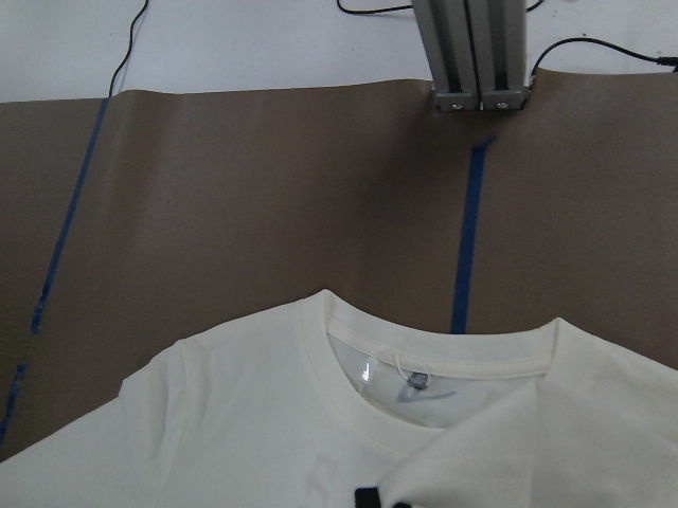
How far is pixel (310, 163) from where the picture was taken?
=> 42.0 cm or so.
distance camera pixel (267, 98)
=> Maybe 45.7 cm.
Need the closer of pixel (175, 71) and pixel (221, 188) to the camera.
=> Going with pixel (221, 188).
Estimate the distance between the camera and pixel (518, 409).
=> Somewhere near 27.1 cm.
From the camera's point of view, is pixel (575, 291) more than 60 cm away?
=> No.
quick q: pixel (362, 443) under 14 cm from the cam?
=> No.
